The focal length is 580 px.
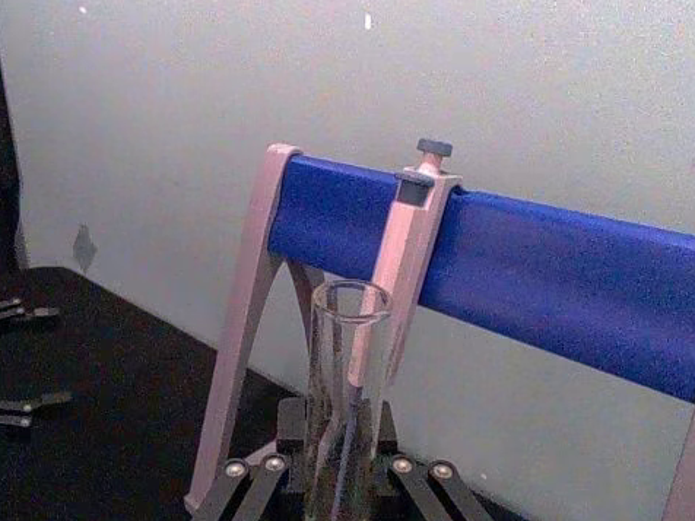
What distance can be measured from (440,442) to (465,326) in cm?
11.2

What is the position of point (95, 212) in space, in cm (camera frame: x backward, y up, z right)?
(-77.9, 6.7, -35.2)

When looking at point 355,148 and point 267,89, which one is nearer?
point 355,148

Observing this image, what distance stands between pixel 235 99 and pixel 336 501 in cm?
48.9

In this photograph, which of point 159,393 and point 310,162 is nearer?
point 310,162

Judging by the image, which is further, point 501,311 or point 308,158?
point 308,158

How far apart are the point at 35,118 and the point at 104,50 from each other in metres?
0.227

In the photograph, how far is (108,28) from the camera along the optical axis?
65.9cm

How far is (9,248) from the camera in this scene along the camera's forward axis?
0.935 m

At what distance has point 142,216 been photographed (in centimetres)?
71.0

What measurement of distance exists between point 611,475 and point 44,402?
0.387 meters

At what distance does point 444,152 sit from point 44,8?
0.693m

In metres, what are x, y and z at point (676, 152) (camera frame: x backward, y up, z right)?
(-0.347, 0.064, 0.193)

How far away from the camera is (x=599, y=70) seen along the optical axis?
0.359 meters

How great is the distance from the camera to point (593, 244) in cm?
27.4

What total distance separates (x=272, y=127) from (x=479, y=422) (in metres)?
0.318

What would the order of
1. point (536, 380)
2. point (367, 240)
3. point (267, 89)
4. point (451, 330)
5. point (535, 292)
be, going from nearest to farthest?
1. point (535, 292)
2. point (367, 240)
3. point (536, 380)
4. point (451, 330)
5. point (267, 89)

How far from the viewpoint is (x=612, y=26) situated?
349mm

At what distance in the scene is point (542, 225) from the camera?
0.948 ft

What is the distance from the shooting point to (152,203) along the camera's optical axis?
2.264ft

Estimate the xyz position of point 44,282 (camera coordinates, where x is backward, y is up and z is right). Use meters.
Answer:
(-0.805, -0.032, -0.439)

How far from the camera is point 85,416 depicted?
0.531 m

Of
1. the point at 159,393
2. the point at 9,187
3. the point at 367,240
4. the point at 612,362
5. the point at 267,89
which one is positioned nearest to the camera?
the point at 612,362
